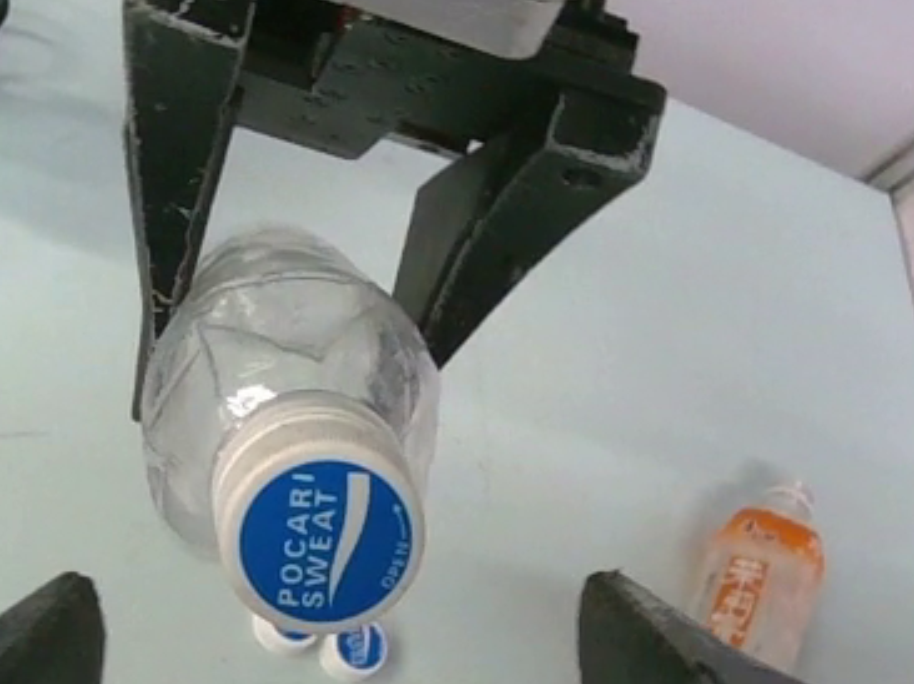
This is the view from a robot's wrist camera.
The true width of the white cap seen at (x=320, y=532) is 1.1 inches.
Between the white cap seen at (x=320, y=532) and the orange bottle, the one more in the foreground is the white cap.
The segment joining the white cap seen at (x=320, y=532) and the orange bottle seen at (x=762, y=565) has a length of 19.3 inches.
